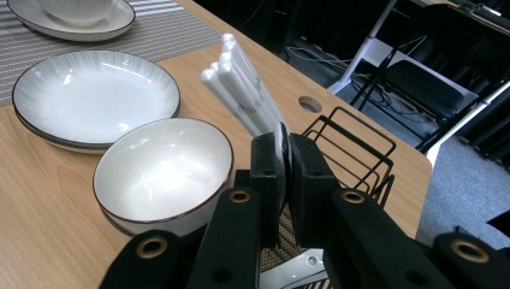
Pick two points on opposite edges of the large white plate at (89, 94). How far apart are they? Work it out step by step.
Physical span ≈ 17.8 cm
Opposite edges: (29, 128), (155, 65)
Apparent span = √((155 - 29)² + (128 - 65)²) = 141 px
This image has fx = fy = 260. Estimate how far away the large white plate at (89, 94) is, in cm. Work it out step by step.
Distance = focal length · physical span / apparent span = 260 · 17.8 / 141 = 32.8 cm
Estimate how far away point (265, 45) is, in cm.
183.0
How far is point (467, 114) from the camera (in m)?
1.146
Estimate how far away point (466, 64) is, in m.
1.034
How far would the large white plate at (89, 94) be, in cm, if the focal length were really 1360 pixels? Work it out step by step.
Distance = focal length · physical span / apparent span = 1360 · 17.8 / 141 = 171.7 cm
